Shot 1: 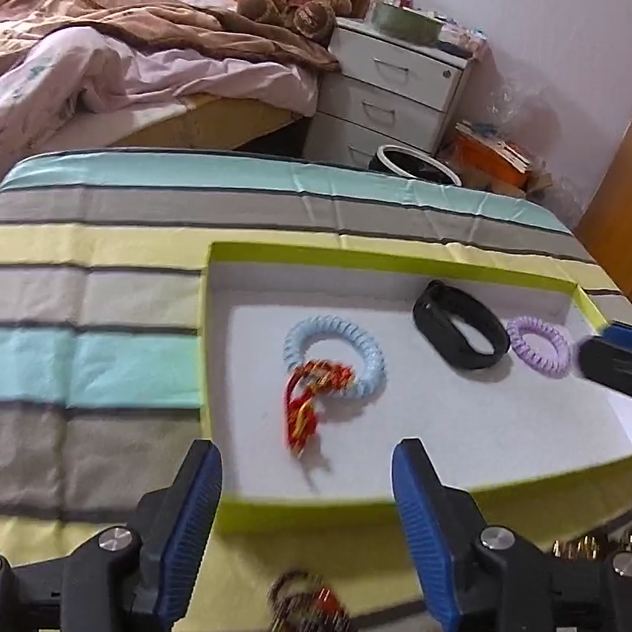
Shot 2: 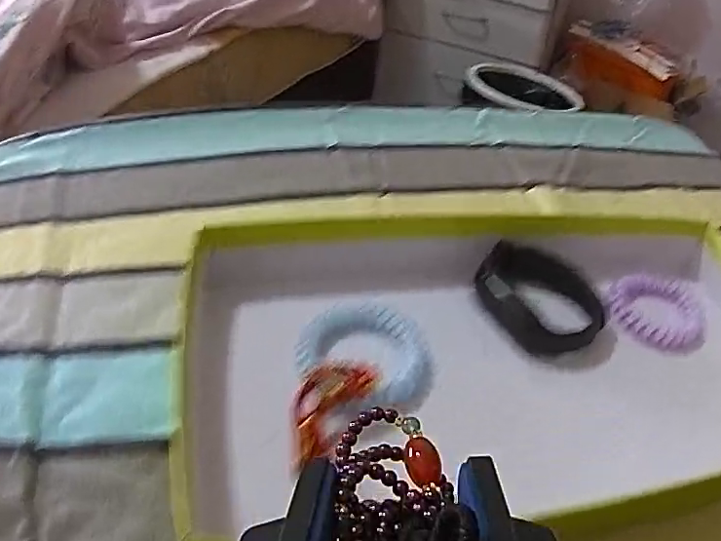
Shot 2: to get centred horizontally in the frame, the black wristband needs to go left.
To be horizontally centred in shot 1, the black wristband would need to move left.
